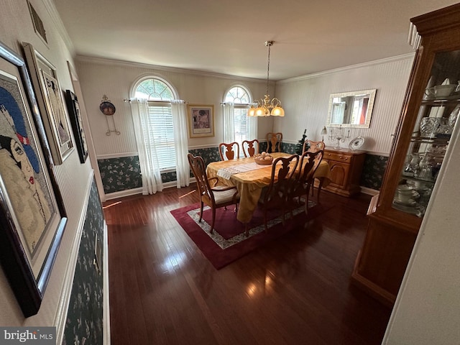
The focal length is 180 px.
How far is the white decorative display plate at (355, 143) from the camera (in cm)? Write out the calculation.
Edge pixels: (349, 148), (364, 137)
Actual size ≈ 35.5 cm
Size in the image = sqrt((364 - 349)^2 + (148 - 137)^2) = 19 px
Distance from the camera = focal length * actual size / size in the image = 180 * 35.5 / 19 = 336.3 cm
